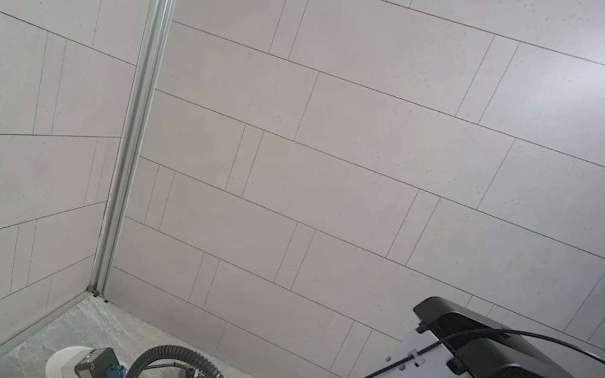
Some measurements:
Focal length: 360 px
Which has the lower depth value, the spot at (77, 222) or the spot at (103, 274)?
spot at (77, 222)
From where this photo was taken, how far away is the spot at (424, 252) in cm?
71.4
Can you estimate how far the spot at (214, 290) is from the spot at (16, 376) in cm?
38.9
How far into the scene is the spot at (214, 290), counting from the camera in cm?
73.3
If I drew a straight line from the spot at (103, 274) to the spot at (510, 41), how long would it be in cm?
83.4
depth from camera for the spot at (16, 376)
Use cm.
42.5
